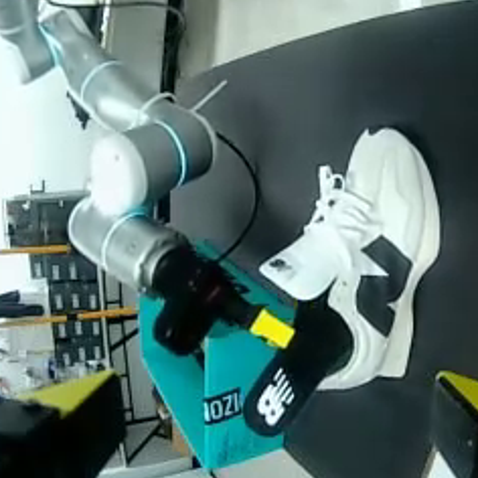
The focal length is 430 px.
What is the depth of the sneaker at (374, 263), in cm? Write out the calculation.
Real size ≈ 13.9 cm
Edge pixels: (295, 242), (423, 277)
Size in the image = sqrt((423 - 295)^2 + (277 - 242)^2) = 133 px
Distance = focal length * real size / size in the image = 430 * 13.9 / 133 = 44.9 cm
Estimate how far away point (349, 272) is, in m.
0.410
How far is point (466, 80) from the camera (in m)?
0.373
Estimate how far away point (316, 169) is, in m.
0.597
